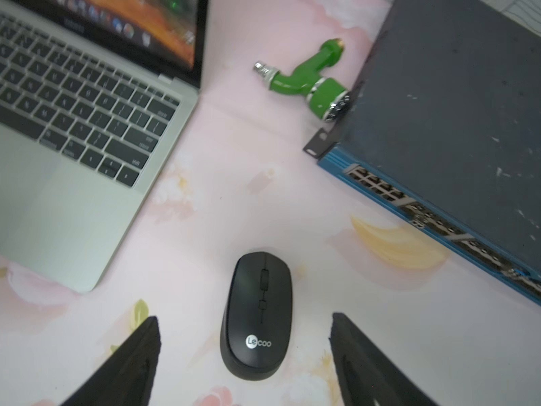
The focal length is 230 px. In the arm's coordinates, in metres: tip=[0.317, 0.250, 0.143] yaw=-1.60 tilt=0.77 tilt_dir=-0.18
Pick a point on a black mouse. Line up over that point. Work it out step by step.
Black mouse: pixel (256, 317)
Spot straight below the gripper: (226, 298)
Error right in the image ≈ 0.025 m
Error up in the image ≈ -0.013 m
Image right, in the arm's axes = (cos(yaw), sin(yaw)) = (cos(-1.60), sin(-1.60)) = (-0.029, -1.000)
Image up, in the arm's axes = (-sin(yaw), cos(yaw)) = (1.000, -0.029)
Move = error right × image right + error up × image up = 0.025 × (-0.029, -1.000) + (-0.013) × (1.000, -0.029) = (-0.014, -0.025) m
Goal = tip + move = (0.317, 0.250) + (-0.014, -0.025) = (0.303, 0.225) m
Length of the move = √((-0.014)² + (-0.025)²) = 0.029 m
Already lined up (within 0.02 m)? 0.029 ≥ 0.02, so no
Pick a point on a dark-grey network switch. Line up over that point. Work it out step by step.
Dark-grey network switch: pixel (466, 123)
Spot straight below the gripper: (226, 298)
Error right in the image ≈ 0.260 m
Error up in the image ≈ 0.172 m
Image right, in the arm's axes = (cos(yaw), sin(yaw)) = (cos(-1.60), sin(-1.60)) = (-0.029, -1.000)
Image up, in the arm's axes = (-sin(yaw), cos(yaw)) = (1.000, -0.029)
Move = error right × image right + error up × image up = 0.260 × (-0.029, -1.000) + 0.172 × (1.000, -0.029) = (0.164, -0.265) m
Goal = tip + move = (0.317, 0.250) + (0.164, -0.265) = (0.481, -0.015) m
Length of the move = √(0.164² + (-0.265)²) = 0.312 m
Already lined up (within 0.02 m)? 0.312 ≥ 0.02, so no
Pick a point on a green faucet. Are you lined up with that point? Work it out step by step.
Green faucet: pixel (308, 81)
Spot straight below the gripper: (226, 298)
Error right in the image ≈ 0.085 m
Error up in the image ≈ 0.214 m
Image right, in the arm's axes = (cos(yaw), sin(yaw)) = (cos(-1.60), sin(-1.60)) = (-0.029, -1.000)
Image up, in the arm's axes = (-sin(yaw), cos(yaw)) = (1.000, -0.029)
Move = error right × image right + error up × image up = 0.085 × (-0.029, -1.000) + 0.214 × (1.000, -0.029) = (0.212, -0.091) m
Goal = tip + move = (0.317, 0.250) + (0.212, -0.091) = (0.529, 0.159) m
Length of the move = √(0.212² + (-0.091)²) = 0.231 m
Lined up (within 0.02 m)? 0.231 ≥ 0.02, so no
